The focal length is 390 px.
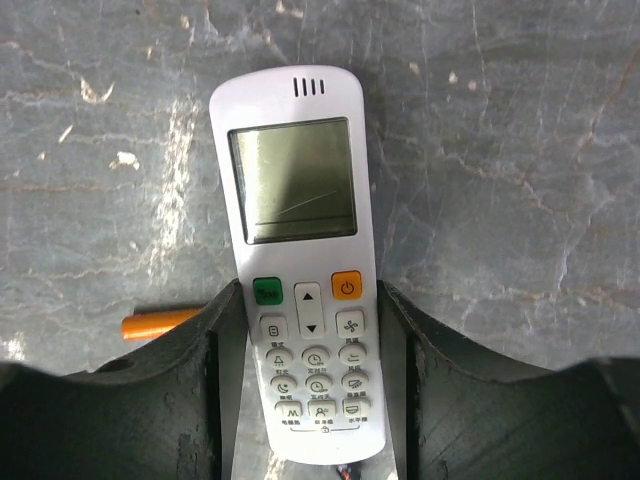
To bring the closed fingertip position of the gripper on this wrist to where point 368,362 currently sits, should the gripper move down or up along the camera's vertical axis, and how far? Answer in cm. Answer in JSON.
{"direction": "down", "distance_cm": 2.4}

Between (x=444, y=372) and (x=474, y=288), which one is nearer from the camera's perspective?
(x=444, y=372)

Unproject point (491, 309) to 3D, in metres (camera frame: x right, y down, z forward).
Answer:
(0.070, 0.028, 0.158)

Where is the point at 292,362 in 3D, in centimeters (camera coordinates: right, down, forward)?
(-0.9, 4.3, 13.7)

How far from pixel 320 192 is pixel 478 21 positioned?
0.076 metres

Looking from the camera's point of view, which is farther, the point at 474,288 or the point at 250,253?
the point at 474,288

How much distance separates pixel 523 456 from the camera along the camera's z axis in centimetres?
4.4

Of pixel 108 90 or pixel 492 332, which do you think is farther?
pixel 492 332

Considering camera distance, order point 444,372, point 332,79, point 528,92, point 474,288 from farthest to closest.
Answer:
point 474,288 > point 528,92 > point 332,79 > point 444,372

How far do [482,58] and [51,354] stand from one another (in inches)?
8.19

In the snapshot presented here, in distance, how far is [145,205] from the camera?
0.481 ft

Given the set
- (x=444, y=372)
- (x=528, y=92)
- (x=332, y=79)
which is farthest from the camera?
(x=528, y=92)

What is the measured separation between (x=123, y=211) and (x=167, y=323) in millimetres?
46

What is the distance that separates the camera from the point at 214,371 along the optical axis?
7.4cm

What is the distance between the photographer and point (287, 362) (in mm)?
135

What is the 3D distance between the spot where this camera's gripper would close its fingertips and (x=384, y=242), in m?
0.033

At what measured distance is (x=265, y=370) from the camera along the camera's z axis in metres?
0.139

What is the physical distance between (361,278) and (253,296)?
3.5 cm

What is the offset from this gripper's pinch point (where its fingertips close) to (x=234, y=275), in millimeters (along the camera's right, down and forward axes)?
(-31, -4, 6)

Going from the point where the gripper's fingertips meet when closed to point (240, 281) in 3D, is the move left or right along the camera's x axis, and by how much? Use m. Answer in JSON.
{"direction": "left", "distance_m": 0.023}

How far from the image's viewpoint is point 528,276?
0.153 meters

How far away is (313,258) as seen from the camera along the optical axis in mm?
124

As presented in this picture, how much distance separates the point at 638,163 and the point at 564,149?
0.090 feet

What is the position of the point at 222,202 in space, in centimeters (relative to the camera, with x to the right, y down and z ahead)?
(-3.6, -1.4, 14.6)

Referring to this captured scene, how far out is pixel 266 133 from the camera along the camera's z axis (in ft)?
0.373

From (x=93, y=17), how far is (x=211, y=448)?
0.135 metres

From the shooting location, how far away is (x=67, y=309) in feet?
0.532
